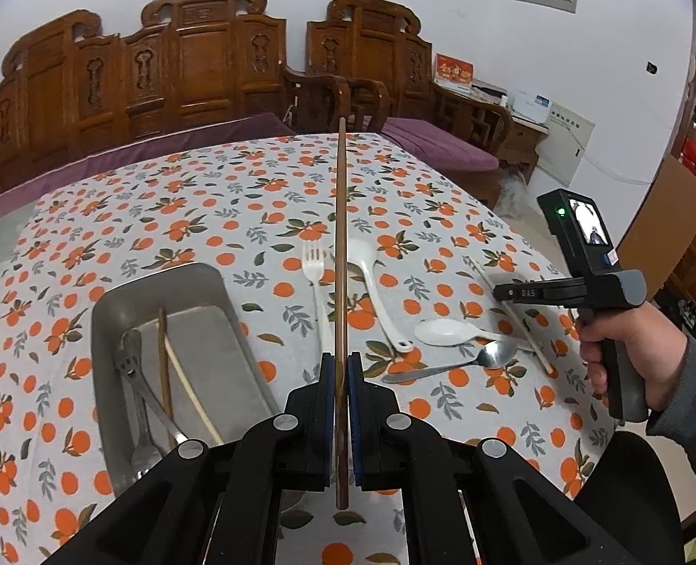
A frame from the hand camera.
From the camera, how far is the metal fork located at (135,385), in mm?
199
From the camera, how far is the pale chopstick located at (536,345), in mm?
301
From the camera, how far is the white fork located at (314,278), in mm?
326
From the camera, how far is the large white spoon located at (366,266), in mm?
332
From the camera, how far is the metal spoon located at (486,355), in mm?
284
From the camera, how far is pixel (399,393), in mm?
246
